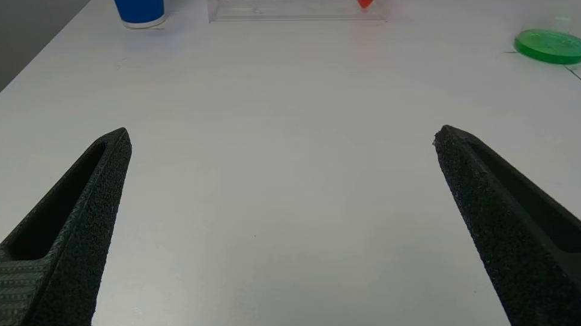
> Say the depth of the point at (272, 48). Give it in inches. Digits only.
17.6
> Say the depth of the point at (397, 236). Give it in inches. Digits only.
10.3
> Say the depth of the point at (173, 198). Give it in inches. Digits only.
10.9
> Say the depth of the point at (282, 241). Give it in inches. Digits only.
10.0
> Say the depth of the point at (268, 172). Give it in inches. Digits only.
11.8
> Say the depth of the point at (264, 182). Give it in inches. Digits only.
11.5
